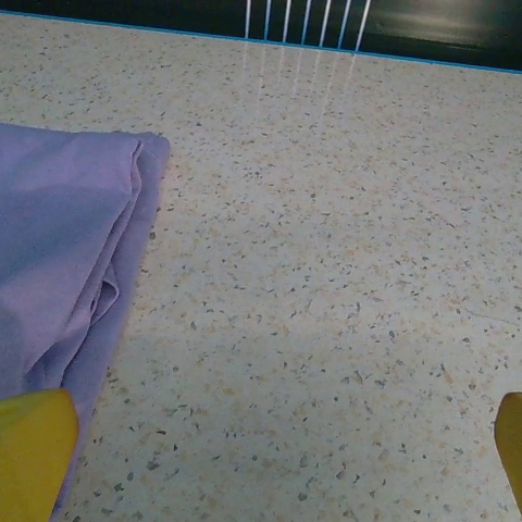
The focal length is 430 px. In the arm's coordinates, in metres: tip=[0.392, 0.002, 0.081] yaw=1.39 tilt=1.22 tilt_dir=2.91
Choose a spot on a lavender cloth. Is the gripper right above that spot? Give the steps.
Lavender cloth: pixel (42, 214)
Going straight down, the gripper lands at: (255, 497)
Error right in the picture ≈ -0.109 m
Error up in the picture ≈ 0.112 m
Picture right, in the arm's axes = (cos(yaw), sin(yaw)) = (cos(1.39), sin(1.39)) = (0.180, 0.984)
Picture up, in the arm's axes = (-sin(yaw), cos(yaw)) = (-0.984, 0.180)
Move = error right * picture right + error up * picture up = -0.109 * (0.180, 0.984) + 0.112 * (-0.984, 0.180) = (-0.130, -0.087) m
Goal = tip + move = (0.392, 0.002) + (-0.130, -0.087) = (0.262, -0.085) m
Distance to move = sqrt((-0.130)^2 + (-0.087)^2) = 0.156 m
Lined up (within 0.02 m)? 0.156 >= 0.02, so no
